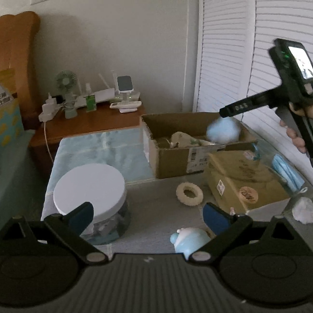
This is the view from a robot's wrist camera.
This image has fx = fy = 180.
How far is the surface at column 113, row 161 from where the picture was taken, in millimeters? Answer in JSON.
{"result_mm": 364}
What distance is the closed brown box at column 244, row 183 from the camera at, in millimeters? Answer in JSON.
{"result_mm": 230}
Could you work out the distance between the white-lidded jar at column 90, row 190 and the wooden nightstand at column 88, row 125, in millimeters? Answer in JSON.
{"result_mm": 481}
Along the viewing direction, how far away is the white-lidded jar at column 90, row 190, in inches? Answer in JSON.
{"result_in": 8.1}
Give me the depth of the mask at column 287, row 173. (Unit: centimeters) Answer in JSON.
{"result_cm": 27.0}
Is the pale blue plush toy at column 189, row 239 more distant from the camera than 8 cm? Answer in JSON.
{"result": true}
